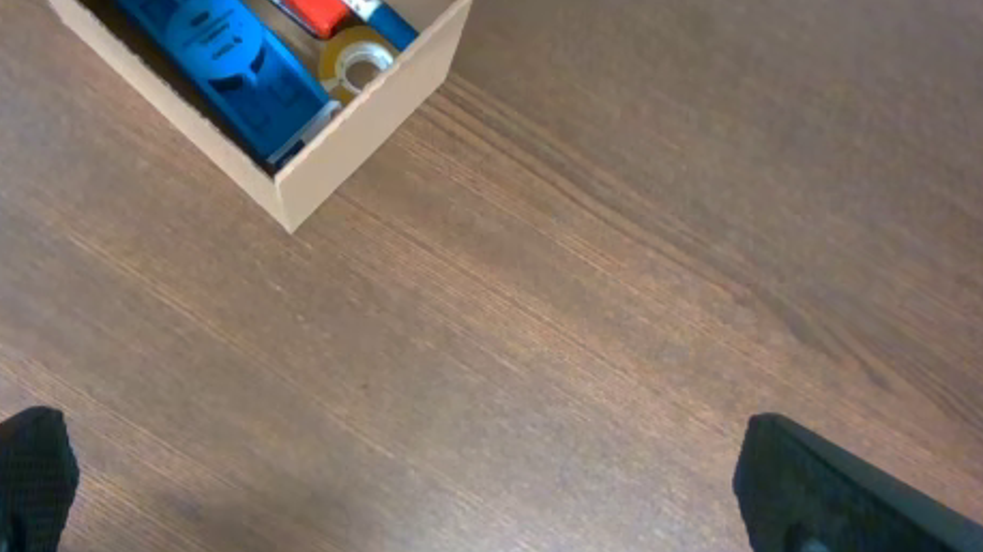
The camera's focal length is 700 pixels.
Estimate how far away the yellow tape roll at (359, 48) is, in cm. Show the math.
Actual span ≈ 4.3 cm
Edges: (324, 84), (379, 37)
Span in the image = √((379 − 324)² + (84 − 37)²) = 72 px
Depth = focal length × actual span / span in the image = 700 × 4.3 / 72 = 41.8 cm
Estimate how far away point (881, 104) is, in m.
0.457
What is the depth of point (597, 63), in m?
0.445
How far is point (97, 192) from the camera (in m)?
0.393
